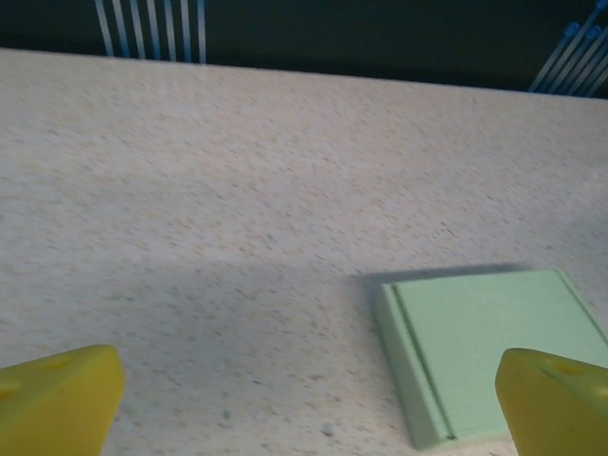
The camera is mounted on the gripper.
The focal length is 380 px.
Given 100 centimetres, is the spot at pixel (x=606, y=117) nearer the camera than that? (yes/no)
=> Yes
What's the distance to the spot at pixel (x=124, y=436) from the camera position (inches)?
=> 8.6 inches
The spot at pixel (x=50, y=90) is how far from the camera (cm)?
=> 39.5 centimetres
